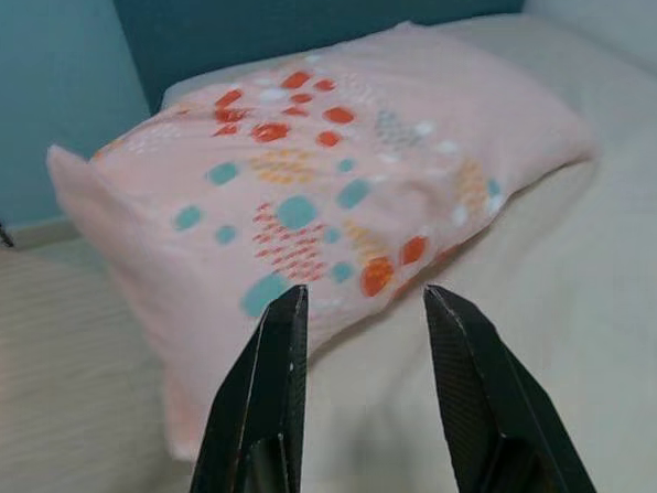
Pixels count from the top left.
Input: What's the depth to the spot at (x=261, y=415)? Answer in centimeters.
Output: 7.2 centimeters.
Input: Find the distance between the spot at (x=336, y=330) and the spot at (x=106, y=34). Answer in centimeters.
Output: Somewhere around 84.7 centimeters.
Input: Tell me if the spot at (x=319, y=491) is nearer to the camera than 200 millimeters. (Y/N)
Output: N
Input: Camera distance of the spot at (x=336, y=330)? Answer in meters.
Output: 0.376 meters.
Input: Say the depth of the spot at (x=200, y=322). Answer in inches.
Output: About 13.5 inches from the camera.
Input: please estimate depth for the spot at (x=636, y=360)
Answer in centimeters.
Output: The depth is 41.5 centimeters.
